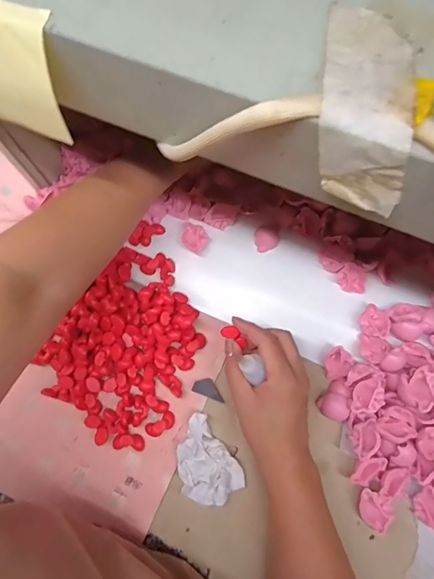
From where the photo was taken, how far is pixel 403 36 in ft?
0.60

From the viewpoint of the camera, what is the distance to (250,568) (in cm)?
35.4

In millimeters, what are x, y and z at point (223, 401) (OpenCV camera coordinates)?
(7, 118, 404)

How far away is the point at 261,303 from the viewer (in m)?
0.43

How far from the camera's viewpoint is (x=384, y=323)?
1.284 feet

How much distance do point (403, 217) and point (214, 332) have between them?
26.2 cm

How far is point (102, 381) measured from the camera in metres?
0.40

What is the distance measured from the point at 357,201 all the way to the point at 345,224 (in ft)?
0.74

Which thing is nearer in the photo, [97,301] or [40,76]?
[40,76]

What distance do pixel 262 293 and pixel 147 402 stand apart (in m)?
0.17

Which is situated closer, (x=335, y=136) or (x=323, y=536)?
(x=335, y=136)

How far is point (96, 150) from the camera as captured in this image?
453 mm

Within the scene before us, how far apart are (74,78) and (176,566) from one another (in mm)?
389

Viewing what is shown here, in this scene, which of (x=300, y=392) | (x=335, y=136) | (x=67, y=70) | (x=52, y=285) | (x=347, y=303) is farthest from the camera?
(x=347, y=303)

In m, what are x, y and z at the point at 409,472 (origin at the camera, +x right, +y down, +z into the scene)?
(0.183, 0.173, 0.366)

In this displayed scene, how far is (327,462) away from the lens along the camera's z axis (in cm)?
38.3

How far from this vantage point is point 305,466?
0.34m

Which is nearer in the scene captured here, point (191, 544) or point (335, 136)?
point (335, 136)

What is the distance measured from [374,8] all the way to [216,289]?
29.6cm

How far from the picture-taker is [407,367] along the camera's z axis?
39.2 cm

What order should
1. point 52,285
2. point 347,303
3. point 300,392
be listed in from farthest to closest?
point 347,303 > point 300,392 > point 52,285

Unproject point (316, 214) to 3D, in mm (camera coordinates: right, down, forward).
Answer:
(110, -83, 427)

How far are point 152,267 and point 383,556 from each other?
0.36m
